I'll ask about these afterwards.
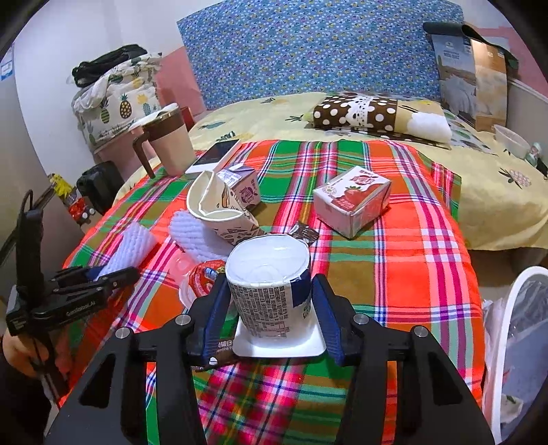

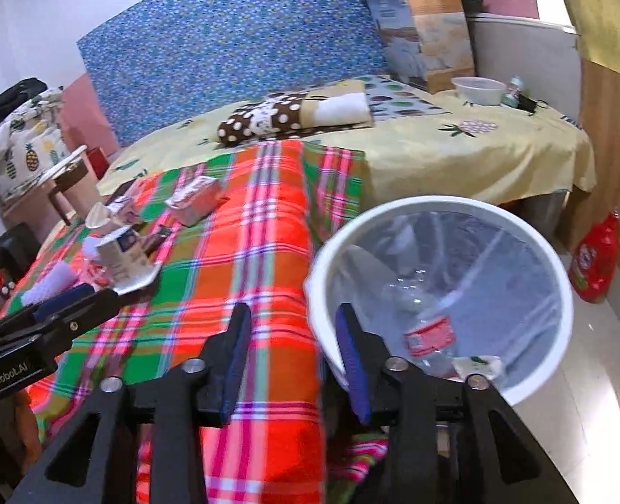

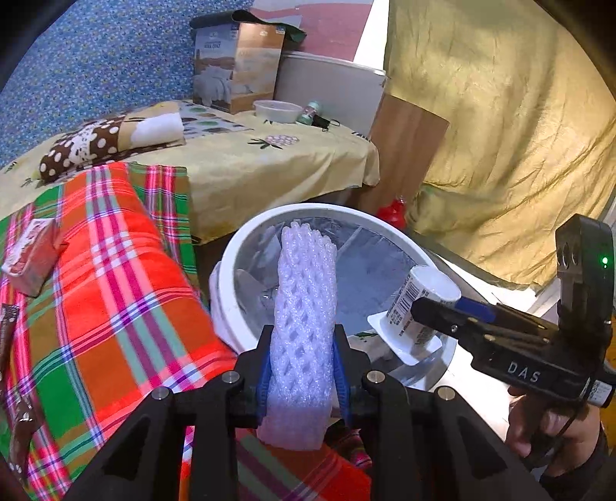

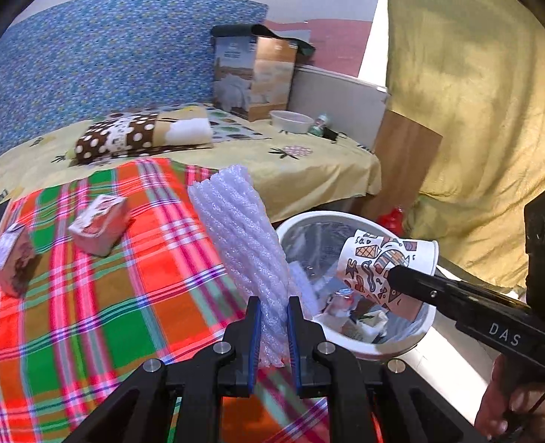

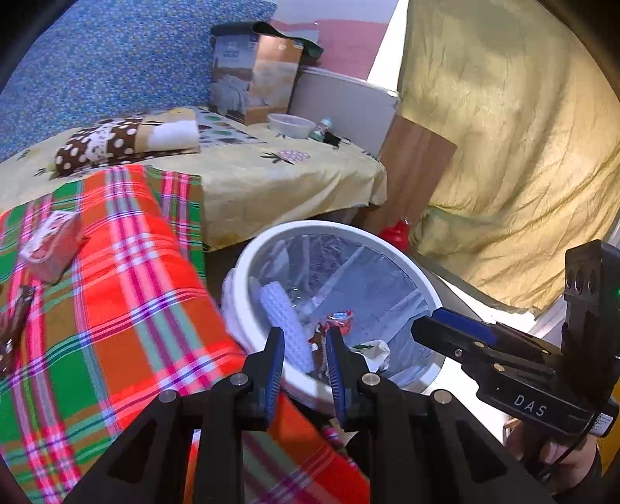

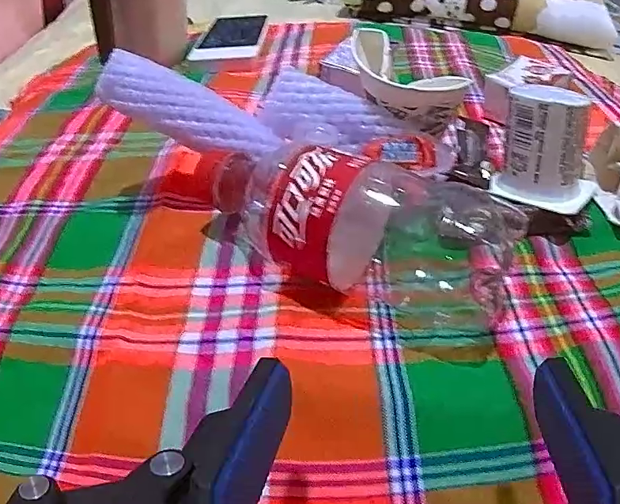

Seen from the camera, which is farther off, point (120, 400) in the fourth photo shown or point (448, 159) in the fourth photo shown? point (448, 159) in the fourth photo shown
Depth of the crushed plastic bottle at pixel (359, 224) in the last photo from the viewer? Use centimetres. 18.9 cm
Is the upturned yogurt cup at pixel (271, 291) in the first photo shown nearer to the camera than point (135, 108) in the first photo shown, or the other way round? the upturned yogurt cup at pixel (271, 291) in the first photo shown
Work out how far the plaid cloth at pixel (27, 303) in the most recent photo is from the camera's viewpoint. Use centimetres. 22.2 cm
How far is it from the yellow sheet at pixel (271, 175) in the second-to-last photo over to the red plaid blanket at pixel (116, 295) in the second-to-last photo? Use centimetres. 53.3 cm
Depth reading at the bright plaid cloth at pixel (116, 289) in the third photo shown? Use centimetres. 14.1 cm
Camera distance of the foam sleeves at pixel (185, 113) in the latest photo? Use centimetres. 24.5 cm
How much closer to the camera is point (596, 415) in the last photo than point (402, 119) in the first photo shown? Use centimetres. 39.8 cm
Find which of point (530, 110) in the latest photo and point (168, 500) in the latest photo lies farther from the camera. point (530, 110) in the latest photo
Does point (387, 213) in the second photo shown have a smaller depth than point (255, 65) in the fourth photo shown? yep
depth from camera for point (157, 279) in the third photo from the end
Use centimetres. 20.2 cm
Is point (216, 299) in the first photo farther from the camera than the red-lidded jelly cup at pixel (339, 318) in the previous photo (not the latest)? nope
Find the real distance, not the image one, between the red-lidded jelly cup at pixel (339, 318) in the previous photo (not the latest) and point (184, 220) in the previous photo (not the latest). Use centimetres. 32.3 cm
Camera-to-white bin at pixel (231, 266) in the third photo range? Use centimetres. 19.1 cm
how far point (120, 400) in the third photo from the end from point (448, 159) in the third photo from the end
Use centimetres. 116.7 cm
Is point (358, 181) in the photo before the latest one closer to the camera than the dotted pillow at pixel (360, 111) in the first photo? nope
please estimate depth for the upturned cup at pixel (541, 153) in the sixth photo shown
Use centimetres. 23.4 cm
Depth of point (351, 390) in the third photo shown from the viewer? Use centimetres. 7.2 cm
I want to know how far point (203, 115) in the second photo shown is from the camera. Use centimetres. 132.0 cm
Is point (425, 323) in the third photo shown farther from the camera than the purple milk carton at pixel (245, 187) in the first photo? nope
